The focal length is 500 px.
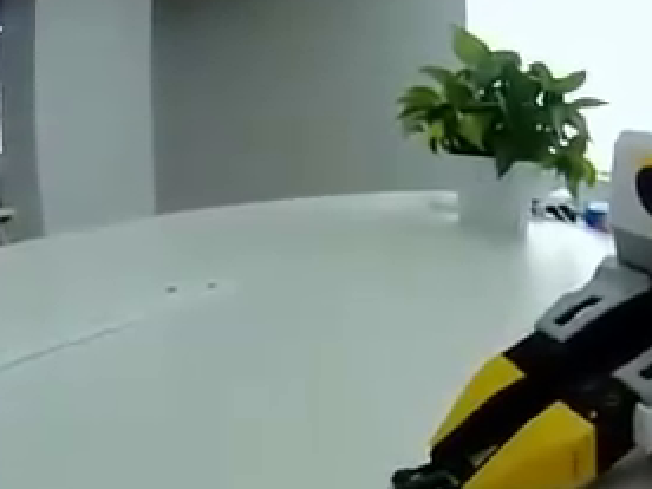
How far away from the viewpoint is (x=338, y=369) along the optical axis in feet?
0.88

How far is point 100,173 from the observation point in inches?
98.21

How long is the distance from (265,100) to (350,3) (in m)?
0.83

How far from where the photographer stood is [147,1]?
2498 millimetres

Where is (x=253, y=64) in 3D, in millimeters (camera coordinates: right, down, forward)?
(-430, -1175, 3067)

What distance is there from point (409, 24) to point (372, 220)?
195.4cm

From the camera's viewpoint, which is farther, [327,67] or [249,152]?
[249,152]

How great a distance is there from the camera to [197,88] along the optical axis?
11.224 ft

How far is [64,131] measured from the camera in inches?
90.56

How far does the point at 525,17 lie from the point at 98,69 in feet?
7.02

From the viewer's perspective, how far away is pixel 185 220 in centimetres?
88.1

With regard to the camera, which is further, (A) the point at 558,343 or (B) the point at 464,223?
(B) the point at 464,223

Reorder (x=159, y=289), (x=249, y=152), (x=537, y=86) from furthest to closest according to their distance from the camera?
1. (x=249, y=152)
2. (x=537, y=86)
3. (x=159, y=289)

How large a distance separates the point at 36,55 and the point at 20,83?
25.1cm

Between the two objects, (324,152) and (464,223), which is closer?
(464,223)

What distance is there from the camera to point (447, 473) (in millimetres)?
166

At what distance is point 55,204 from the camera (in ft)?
7.61

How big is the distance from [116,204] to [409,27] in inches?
71.67

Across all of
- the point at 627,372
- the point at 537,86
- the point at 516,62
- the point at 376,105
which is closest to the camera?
the point at 627,372

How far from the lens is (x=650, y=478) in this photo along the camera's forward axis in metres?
0.17

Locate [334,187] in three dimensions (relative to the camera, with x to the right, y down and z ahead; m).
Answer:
(0.049, -0.327, 2.864)

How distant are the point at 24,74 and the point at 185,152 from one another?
1504 mm

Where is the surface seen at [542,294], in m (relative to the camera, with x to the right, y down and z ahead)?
(0.206, 0.038, 0.447)
